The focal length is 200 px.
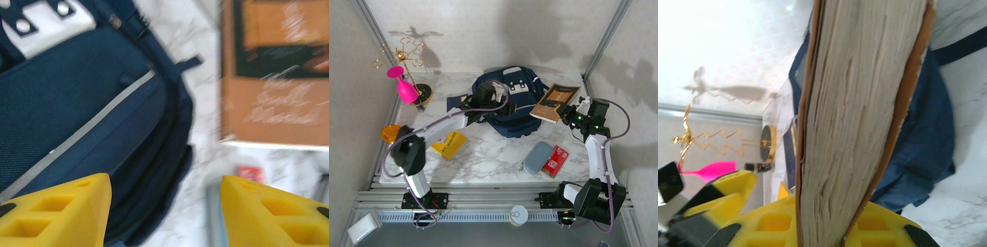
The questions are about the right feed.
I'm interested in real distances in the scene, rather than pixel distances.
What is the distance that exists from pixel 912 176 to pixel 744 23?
515 millimetres

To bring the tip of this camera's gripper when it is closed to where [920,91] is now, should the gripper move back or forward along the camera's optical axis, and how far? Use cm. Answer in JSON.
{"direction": "forward", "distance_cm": 14.3}

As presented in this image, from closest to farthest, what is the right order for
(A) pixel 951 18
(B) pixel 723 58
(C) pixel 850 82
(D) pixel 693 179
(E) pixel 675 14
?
(C) pixel 850 82
(A) pixel 951 18
(E) pixel 675 14
(B) pixel 723 58
(D) pixel 693 179

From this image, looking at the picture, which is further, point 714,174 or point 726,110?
point 726,110

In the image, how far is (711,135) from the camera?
2.945ft

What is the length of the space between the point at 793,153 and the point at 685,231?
39.9cm

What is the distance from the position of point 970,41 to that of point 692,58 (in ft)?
2.220

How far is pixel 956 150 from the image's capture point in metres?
0.248

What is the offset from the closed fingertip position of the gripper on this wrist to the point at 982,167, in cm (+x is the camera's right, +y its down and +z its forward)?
(17.8, 1.1, 13.1)

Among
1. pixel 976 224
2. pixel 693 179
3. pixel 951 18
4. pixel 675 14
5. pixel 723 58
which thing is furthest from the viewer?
pixel 693 179

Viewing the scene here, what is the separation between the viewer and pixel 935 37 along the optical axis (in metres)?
0.285

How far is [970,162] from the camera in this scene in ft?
0.767

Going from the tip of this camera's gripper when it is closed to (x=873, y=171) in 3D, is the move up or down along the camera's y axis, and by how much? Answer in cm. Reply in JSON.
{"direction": "up", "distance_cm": 2.3}

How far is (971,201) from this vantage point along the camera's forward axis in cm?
22.9

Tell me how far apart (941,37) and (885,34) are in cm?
29.2

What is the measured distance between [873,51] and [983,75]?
0.256 metres

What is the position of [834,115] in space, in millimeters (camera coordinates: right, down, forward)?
(3, -3, 53)

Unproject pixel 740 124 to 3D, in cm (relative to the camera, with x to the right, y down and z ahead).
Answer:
(-40.2, -0.5, 99.1)

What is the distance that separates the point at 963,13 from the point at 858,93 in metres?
0.301

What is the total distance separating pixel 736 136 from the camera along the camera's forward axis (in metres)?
0.954

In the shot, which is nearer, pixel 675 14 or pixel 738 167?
pixel 675 14

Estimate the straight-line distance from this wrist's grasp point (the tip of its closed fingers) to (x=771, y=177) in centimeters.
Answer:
74.5

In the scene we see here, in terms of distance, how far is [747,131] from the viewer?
1.000 m

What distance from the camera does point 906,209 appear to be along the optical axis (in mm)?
296

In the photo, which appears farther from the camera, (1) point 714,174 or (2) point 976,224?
(1) point 714,174

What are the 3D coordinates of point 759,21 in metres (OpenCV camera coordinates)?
(-0.157, -0.262, 0.506)

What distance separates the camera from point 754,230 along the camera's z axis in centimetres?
6.0
